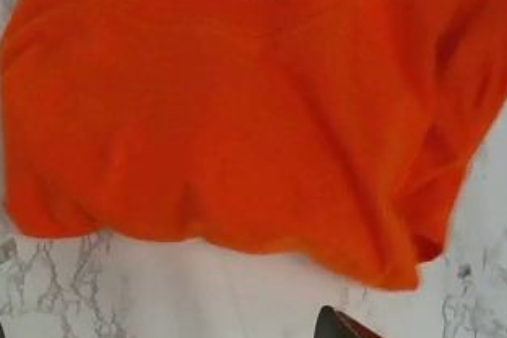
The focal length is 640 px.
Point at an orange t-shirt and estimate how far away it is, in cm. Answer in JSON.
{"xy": [301, 98], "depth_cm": 29.7}
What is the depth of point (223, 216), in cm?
27.9
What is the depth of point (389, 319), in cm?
36.3
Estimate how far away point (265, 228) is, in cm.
28.7
